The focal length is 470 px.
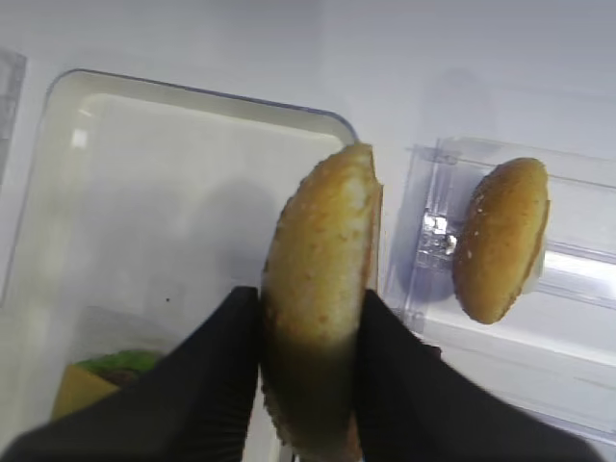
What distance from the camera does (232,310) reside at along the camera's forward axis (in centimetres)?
10.2

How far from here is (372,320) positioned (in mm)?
99

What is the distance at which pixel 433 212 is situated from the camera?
33.0 cm

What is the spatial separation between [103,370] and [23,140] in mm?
213

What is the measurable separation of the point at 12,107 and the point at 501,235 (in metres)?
0.411

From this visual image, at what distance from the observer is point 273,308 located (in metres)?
0.111

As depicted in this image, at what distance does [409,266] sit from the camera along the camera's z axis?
1.087ft

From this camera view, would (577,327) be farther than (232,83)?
No

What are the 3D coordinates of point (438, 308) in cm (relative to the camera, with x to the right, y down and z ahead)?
(8.8, 6.3, 32.5)

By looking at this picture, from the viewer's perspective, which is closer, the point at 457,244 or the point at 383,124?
the point at 457,244

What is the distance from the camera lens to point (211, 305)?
1.180 ft

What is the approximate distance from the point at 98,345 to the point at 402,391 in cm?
36.2

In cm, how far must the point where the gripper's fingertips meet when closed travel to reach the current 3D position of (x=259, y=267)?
23.5

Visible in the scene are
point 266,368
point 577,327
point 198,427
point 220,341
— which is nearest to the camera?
point 198,427

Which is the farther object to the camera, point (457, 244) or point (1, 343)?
point (1, 343)

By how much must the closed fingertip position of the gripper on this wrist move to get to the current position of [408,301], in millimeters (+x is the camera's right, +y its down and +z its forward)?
(69, 35, 207)

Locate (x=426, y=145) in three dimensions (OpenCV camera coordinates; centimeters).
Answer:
(8.3, -5.0, 33.4)

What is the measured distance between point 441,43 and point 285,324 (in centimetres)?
28.9

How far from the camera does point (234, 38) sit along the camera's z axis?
0.370 meters

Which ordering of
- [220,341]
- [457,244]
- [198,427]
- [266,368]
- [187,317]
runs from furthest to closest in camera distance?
[187,317], [457,244], [266,368], [220,341], [198,427]

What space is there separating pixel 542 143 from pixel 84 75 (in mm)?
346

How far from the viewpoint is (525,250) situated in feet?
0.738

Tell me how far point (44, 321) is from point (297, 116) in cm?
26.4

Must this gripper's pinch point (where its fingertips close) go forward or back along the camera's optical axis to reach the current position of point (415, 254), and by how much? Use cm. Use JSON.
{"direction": "forward", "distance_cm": 20.8}

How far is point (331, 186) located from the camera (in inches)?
4.64

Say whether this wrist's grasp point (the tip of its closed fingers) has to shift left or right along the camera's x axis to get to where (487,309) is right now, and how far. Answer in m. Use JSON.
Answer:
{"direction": "right", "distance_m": 0.092}

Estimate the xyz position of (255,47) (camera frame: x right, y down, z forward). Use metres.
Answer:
(-0.043, -0.131, 0.366)
